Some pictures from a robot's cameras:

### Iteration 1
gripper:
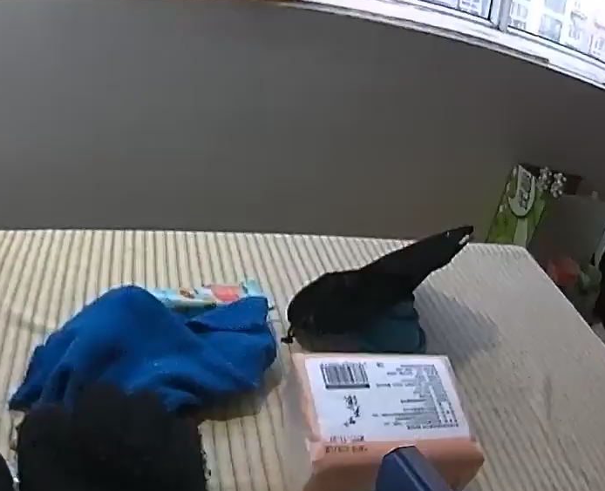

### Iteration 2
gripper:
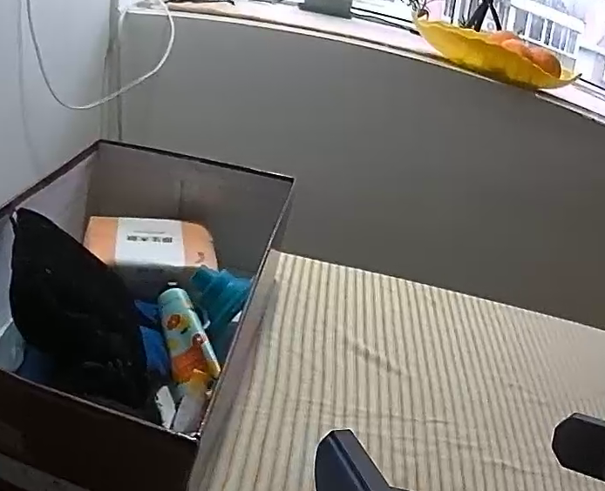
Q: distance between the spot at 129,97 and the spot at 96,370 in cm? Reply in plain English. Straight-line distance, the spot at 129,97 to the spot at 96,370: 64.0 centimetres.
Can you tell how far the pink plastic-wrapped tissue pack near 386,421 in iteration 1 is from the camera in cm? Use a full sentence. The pink plastic-wrapped tissue pack near 386,421 in iteration 1 appears at a camera distance of 28.1 centimetres.
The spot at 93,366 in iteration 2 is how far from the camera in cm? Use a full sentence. From where the picture was taken, the spot at 93,366 in iteration 2 is about 24.2 centimetres away.
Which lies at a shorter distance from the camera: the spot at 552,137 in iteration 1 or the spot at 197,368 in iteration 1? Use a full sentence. Of the spot at 552,137 in iteration 1 and the spot at 197,368 in iteration 1, nearest the camera position is the spot at 197,368 in iteration 1.
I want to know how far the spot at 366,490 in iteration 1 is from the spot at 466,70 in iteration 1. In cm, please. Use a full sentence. The distance separating the spot at 366,490 in iteration 1 and the spot at 466,70 in iteration 1 is roughly 72.3 centimetres.
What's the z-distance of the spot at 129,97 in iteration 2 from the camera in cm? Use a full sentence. The spot at 129,97 in iteration 2 lies at roughly 78.4 centimetres from the camera.
